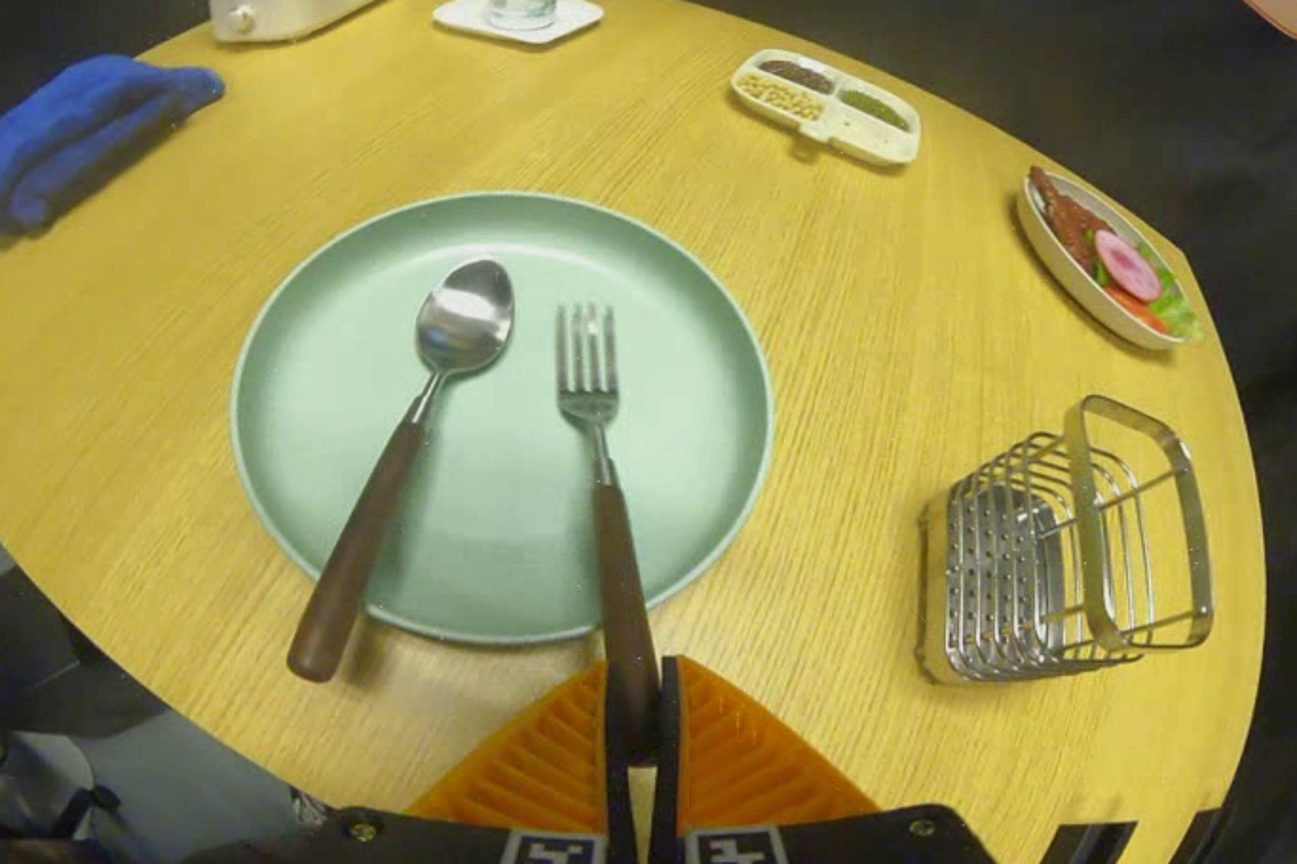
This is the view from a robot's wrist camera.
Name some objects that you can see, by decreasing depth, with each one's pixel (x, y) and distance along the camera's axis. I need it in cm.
1. white divided tray: [825, 118]; 41.1 cm
2. bowl of food: [1100, 259]; 38.3 cm
3. spoon with brown handle: [464, 323]; 24.8 cm
4. light green plate: [490, 542]; 21.6 cm

